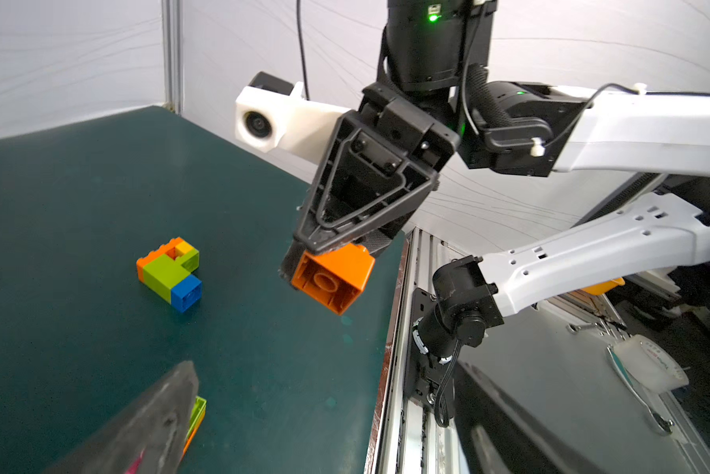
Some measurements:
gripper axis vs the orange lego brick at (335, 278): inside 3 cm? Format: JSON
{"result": true}
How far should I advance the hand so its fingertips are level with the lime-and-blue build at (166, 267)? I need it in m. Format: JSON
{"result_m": 0.217}
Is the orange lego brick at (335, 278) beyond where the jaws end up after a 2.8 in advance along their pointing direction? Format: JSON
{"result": false}
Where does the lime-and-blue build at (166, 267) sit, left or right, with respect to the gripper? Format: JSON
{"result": "left"}
